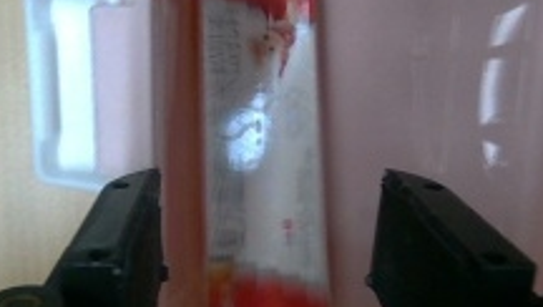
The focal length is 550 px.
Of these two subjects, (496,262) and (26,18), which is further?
(26,18)

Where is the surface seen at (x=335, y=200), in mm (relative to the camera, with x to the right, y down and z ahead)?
(27, 21, 241)

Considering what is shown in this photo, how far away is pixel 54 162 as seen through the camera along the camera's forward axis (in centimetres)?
22.9

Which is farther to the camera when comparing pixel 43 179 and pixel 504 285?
pixel 43 179

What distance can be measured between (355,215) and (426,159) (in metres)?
0.038

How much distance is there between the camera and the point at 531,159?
9.61 inches

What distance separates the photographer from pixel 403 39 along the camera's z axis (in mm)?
234

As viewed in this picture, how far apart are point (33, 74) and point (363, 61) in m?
0.138

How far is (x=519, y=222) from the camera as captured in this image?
247 mm

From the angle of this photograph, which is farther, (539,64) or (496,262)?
(539,64)

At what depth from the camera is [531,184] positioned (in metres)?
0.246

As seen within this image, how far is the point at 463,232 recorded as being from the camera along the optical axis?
0.080 meters

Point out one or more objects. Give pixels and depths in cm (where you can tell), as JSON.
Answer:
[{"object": "white latch", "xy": [66, 84], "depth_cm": 22.5}, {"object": "red-and-white sachet", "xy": [265, 159]}]

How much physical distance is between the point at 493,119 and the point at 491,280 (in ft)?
0.600

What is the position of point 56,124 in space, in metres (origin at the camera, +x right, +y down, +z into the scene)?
(-0.092, -0.012, 0.227)

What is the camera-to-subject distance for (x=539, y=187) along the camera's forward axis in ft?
0.805

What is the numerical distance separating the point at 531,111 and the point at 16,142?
0.218 m

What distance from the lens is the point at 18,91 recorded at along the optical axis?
223mm
